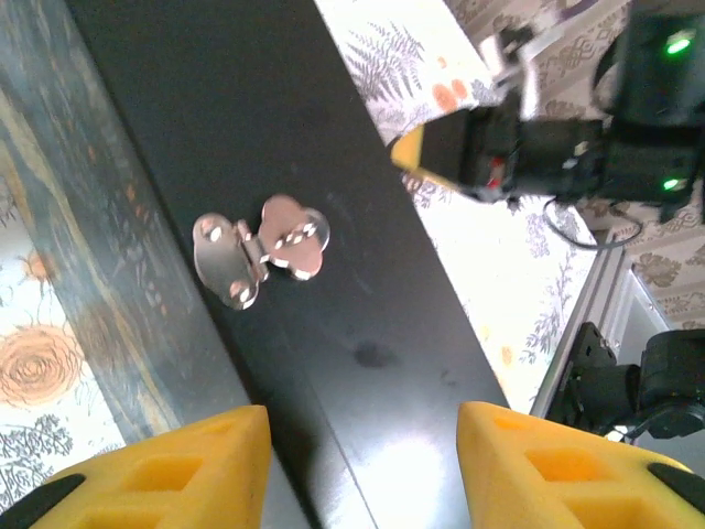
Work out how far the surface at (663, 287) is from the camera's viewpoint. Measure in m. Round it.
0.67m
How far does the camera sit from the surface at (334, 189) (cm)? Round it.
13cm
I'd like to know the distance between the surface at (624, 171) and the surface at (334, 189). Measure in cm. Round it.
23cm
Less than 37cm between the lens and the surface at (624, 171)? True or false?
true
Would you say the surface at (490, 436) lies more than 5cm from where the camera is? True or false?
true
